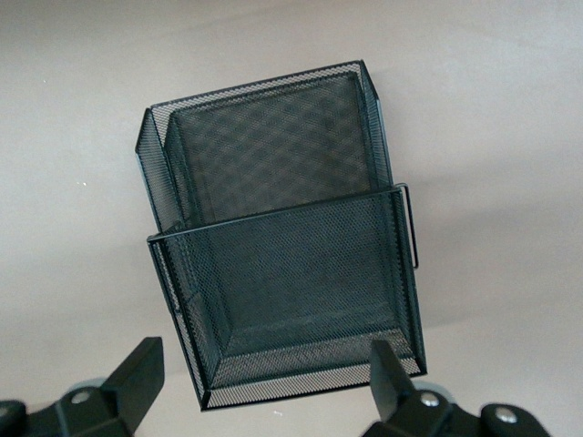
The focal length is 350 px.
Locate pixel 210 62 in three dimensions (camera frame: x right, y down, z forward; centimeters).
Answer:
(-10.6, -20.1, 44.7)

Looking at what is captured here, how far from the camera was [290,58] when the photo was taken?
0.444 m

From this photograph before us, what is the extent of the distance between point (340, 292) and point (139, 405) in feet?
1.305

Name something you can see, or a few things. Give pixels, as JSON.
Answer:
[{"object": "black mesh basket", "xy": [282, 237]}]

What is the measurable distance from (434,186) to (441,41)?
0.181 meters

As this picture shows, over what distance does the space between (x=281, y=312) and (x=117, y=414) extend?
40.9cm

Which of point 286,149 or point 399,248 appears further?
point 286,149

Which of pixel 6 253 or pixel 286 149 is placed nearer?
pixel 286 149

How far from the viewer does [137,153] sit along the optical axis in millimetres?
347

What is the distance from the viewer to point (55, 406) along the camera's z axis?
105 millimetres

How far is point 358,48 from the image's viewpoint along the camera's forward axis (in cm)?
44.0

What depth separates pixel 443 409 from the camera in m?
0.101

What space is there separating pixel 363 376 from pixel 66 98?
0.505 m

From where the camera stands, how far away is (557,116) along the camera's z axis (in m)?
0.451

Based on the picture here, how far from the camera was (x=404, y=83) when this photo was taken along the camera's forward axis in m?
0.447

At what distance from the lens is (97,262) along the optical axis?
20.02 inches

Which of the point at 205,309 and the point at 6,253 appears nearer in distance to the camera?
the point at 205,309

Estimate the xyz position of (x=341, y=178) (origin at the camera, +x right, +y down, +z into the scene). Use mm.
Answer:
(64, -55, 474)
